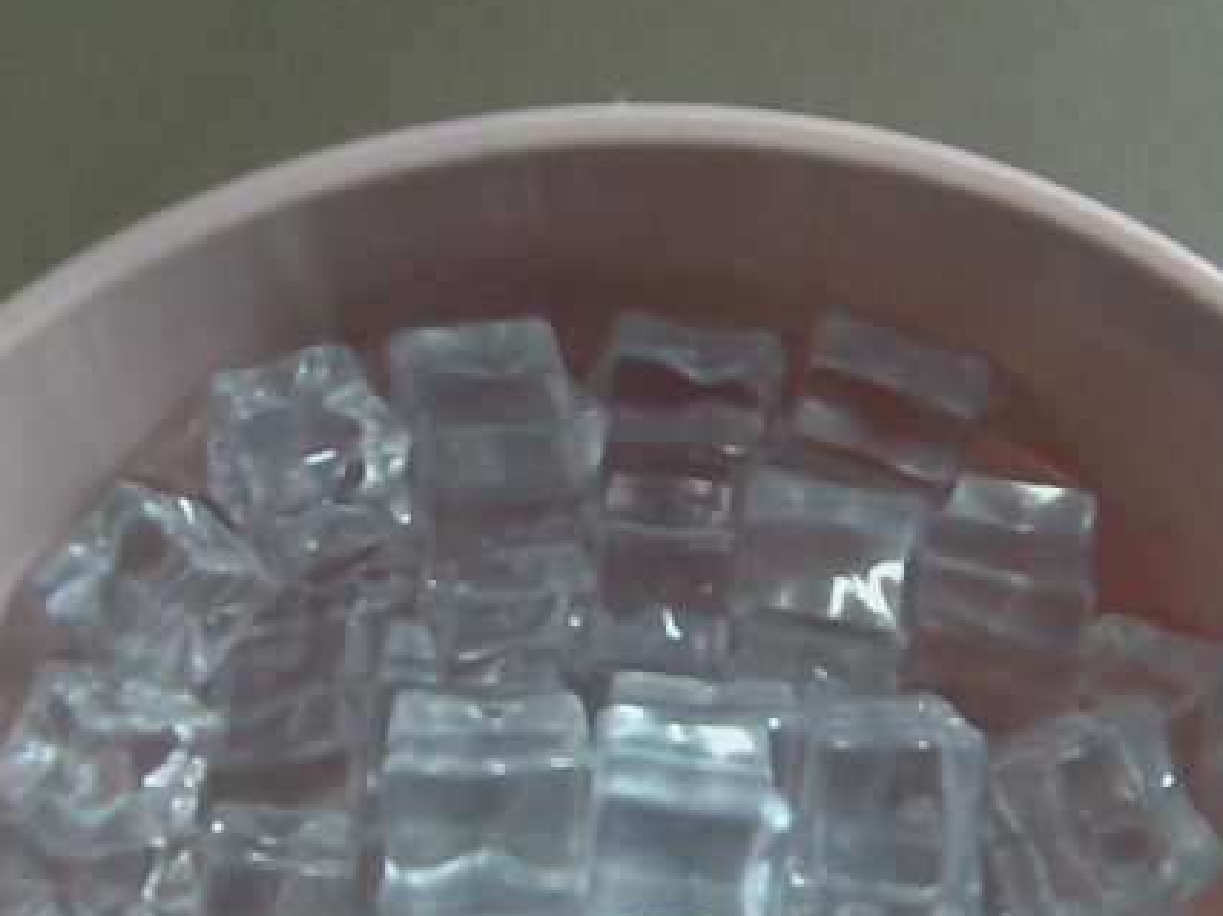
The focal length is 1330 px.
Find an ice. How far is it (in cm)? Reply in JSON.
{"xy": [153, 587], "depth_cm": 15.9}
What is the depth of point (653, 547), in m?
0.165
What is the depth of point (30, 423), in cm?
13.0
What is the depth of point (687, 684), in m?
0.167
